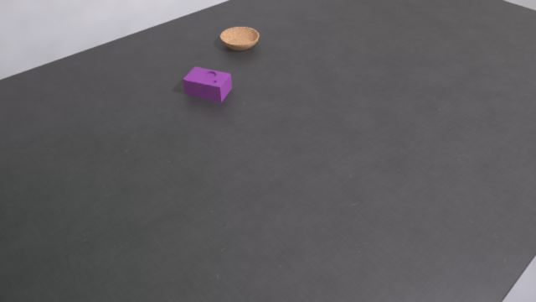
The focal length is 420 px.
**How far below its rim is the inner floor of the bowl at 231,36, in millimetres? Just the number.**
20

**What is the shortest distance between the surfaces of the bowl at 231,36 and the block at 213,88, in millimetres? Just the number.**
127

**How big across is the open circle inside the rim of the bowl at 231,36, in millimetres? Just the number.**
84

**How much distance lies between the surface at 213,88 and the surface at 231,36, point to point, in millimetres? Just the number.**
250

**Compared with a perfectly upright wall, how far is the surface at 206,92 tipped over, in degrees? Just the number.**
0

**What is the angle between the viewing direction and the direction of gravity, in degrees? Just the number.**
48

